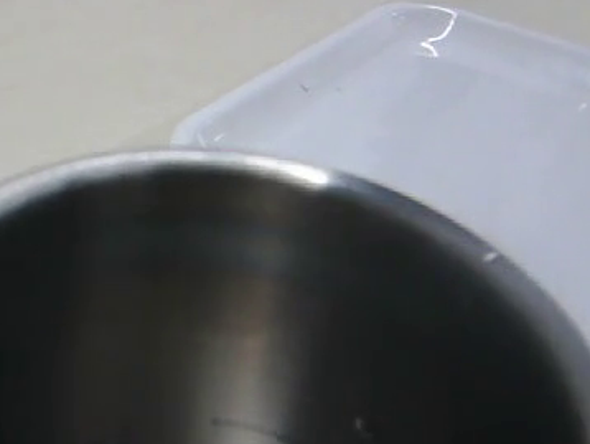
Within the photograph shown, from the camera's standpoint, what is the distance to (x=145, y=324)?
110 mm

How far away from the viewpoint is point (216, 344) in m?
0.11

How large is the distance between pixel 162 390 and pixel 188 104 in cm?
18.2

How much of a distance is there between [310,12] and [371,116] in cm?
10.1

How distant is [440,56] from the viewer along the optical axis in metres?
0.34

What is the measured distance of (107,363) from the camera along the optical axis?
10.9cm

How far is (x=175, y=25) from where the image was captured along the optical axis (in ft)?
1.12

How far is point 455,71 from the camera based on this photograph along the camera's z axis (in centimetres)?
33.1

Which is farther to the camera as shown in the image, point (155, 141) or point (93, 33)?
point (93, 33)

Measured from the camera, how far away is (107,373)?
110 millimetres

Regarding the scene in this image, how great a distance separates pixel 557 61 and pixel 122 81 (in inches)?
6.76

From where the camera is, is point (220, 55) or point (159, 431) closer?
point (159, 431)

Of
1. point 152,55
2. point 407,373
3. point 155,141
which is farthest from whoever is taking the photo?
point 152,55

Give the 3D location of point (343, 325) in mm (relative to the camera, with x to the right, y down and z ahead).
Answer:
(6, 14, 110)

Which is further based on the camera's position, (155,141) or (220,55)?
(220,55)

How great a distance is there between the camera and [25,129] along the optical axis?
254mm

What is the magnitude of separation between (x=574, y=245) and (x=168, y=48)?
0.17 m

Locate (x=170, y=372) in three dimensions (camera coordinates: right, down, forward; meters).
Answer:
(-0.018, 0.021, 0.114)

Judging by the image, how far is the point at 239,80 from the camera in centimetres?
30.5

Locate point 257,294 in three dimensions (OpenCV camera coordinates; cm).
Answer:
(-0.5, 1.0, 11.1)

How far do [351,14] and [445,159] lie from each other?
13.0 centimetres

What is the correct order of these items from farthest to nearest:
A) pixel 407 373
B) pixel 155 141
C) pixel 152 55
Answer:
pixel 152 55 → pixel 155 141 → pixel 407 373

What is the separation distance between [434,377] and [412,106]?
207 millimetres
